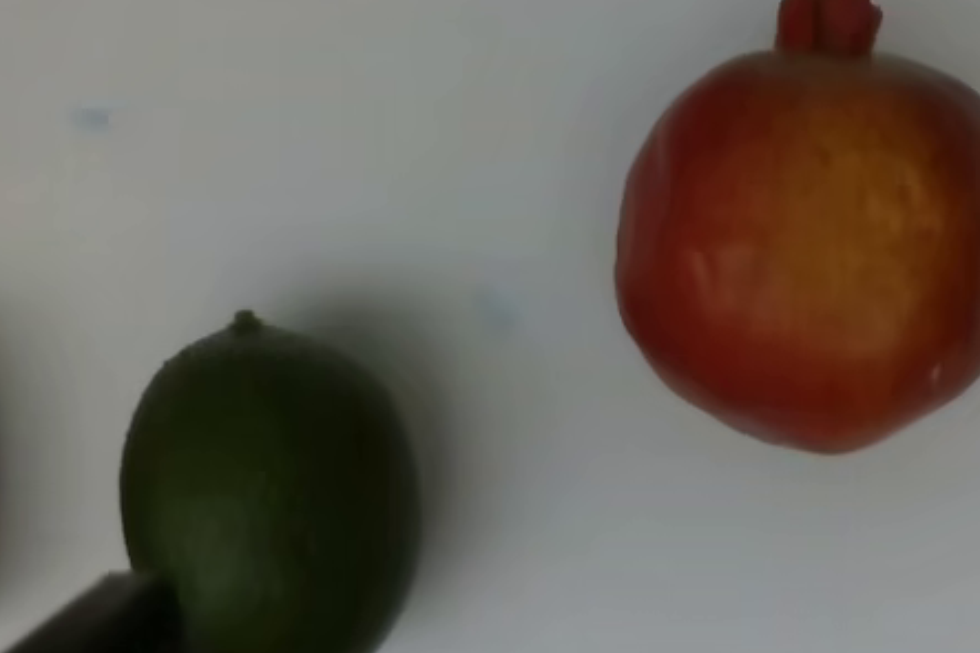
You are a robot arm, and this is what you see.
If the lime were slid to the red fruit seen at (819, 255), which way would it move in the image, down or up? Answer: up
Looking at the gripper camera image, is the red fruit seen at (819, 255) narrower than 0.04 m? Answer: no
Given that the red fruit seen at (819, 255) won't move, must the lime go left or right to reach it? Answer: right
